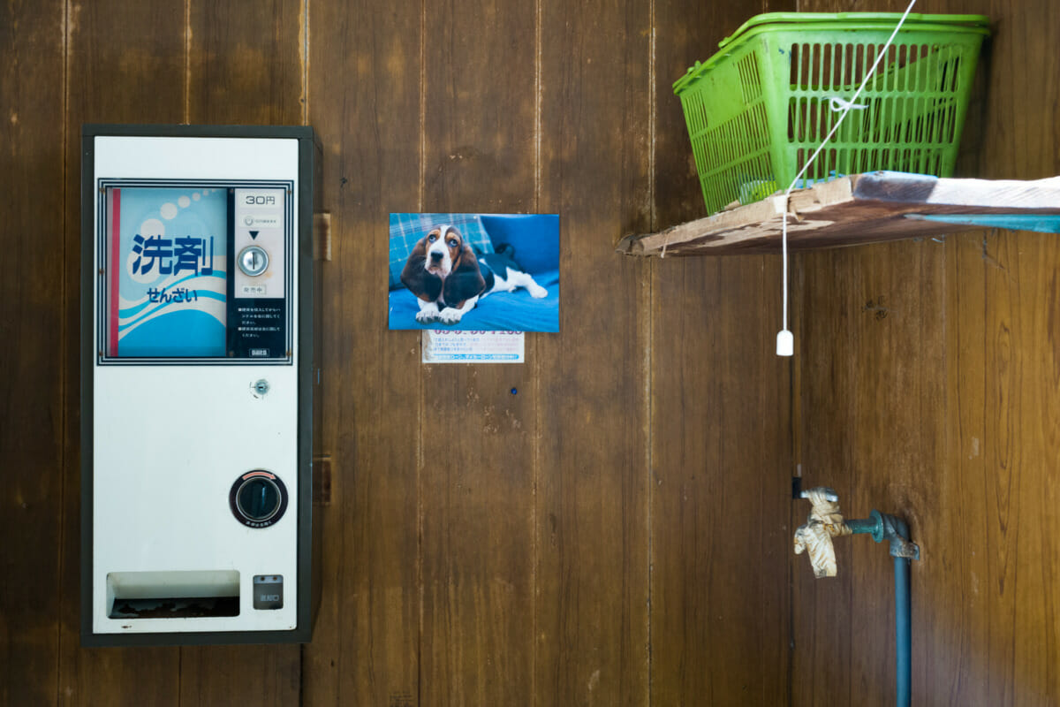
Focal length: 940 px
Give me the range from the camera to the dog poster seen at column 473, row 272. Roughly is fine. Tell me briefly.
Estimated at 5 ft.
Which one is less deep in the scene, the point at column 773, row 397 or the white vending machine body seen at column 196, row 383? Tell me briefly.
The white vending machine body seen at column 196, row 383 is the nearer one.
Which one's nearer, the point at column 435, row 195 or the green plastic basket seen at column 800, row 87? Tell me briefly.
The green plastic basket seen at column 800, row 87 is the nearer one.
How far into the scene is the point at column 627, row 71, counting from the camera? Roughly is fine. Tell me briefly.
Looks like 5 ft.
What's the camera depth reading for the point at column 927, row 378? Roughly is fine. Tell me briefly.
About 4 ft from the camera.
